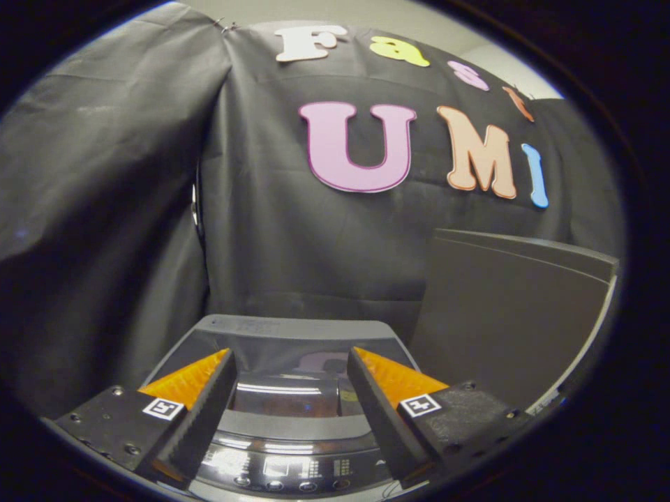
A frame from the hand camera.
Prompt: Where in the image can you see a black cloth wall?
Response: (110, 209)

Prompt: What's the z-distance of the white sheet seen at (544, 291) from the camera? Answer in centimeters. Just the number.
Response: no white sheet in this image

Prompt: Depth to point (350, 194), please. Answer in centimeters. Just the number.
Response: 49.2

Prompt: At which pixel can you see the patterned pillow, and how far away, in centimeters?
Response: not in this picture

